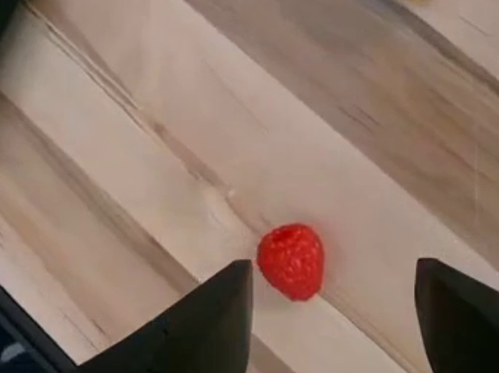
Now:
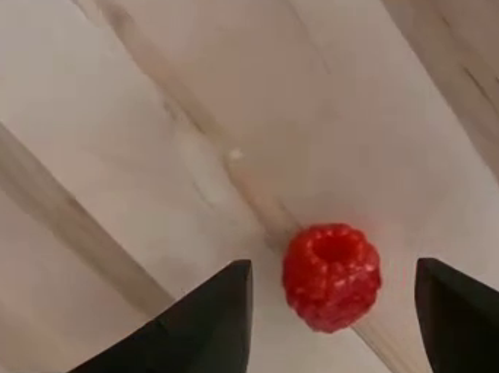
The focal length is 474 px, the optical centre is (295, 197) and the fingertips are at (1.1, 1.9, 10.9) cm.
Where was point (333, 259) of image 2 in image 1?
[283, 241]
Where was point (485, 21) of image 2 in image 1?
[342, 79]
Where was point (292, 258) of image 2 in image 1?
[261, 248]
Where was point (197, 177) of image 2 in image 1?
[215, 212]
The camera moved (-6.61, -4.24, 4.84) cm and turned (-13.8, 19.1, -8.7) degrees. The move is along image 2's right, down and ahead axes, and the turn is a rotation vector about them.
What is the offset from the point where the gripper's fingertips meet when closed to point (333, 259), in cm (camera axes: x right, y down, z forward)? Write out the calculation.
Same point in image 1: (283, 241)
Lens distortion: small
Without the rotation = (283, 241) rotated by (13.8, -19.1, 8.7) degrees = (118, 109)
Shift in x = 118 − 333 = -215 px
Pixels from centre = 118 − 295 = -177 px
Depth = (focal length × move right − pixels from centre × move ahead) / shift = (474 × (-6.61) − (-177) × 4.84) / (-215) = (-3133.14 − (-856.68)) / (-215) = -2276.46 / (-215) = 10.6 cm
Right of the camera = (x − centre x) × depth / focal length = (333 − 295) × 10.6 / 474 = 0.8 cm
Down from the camera = (y − centre y) × depth / focal length = (259 − 197) × 10.6 / 474 = 1.4 cm
From the fingertips = (right, down, depth) − fingertips = (0.8, 1.4, 10.6) − (1.1, 1.9, 10.9) = (-0.3, -0.5, -0.3) cm
Between the fingers? yes
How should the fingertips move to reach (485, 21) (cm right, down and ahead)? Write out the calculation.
Same point in image 1: (342, 79)
Lens distortion: small
Without the rotation = (342, 79) rotated by (13.8, -19.1, 8.7) degrees = (208, -60)
Shift in x = 208 − 485 = -277 px
Pixels from centre = 208 − 295 = -87 px
Depth = (focal length × move right − pixels from centre × move ahead) / shift = (474 × (-6.61) − (-87) × 4.84) / (-277) = (-3133.14 − (-421.08)) / (-277) = -2712.06 / (-277) = 9.8 cm
Right of the camera = (x − centre x) × depth / focal length = (485 − 295) × 9.8 / 474 = 3.9 cm
Down from the camera = (y − centre y) × depth / focal length = (21 − 197) × 9.8 / 474 = -3.6 cm
From the fingertips = (right, down, depth) − fingertips = (3.9, -3.6, 9.8) − (1.1, 1.9, 10.9) = (2.8, -5.5, -1.1) cm
Between the fingers? no
